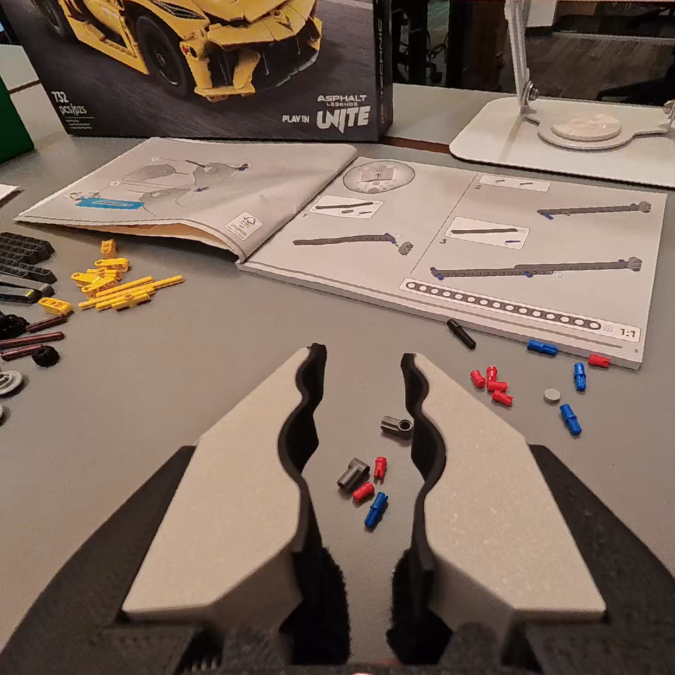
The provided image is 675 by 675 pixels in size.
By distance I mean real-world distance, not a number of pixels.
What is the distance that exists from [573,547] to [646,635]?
1.5cm

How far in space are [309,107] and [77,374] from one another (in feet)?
1.139

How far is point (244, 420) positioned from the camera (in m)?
0.102

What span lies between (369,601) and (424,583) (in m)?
0.110

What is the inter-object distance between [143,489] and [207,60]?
0.504 m

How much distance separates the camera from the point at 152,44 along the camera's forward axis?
0.492 meters

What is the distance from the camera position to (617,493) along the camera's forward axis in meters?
0.175

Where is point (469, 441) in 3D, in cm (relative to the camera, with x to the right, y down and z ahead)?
(2.9, 2.3, 9.1)

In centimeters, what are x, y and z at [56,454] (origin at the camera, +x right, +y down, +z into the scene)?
(-14.5, 6.4, 23.2)

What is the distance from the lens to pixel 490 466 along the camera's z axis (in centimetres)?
8.3

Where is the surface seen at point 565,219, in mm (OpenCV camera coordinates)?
(173, -85, 334)

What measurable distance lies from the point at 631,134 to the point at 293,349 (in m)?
0.384

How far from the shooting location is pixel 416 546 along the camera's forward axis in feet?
0.230

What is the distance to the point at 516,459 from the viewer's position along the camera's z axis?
8.5 cm

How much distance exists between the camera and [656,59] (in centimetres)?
254.5

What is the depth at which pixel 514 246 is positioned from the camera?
0.316 meters

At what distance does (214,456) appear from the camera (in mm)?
90

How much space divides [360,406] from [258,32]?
15.40 inches

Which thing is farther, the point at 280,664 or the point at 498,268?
the point at 498,268
